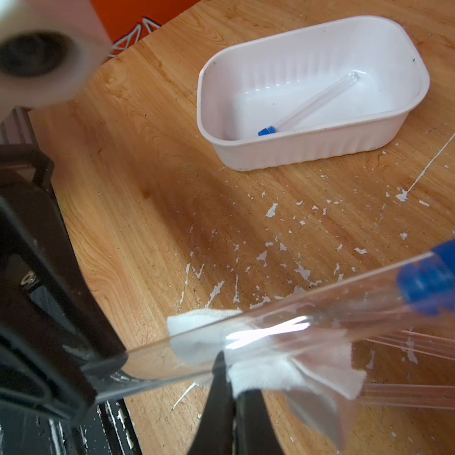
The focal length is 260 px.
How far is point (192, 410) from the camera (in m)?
0.231
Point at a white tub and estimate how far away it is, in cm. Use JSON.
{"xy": [261, 76], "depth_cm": 37.7}
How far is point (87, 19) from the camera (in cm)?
6.9
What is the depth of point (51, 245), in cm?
10.4
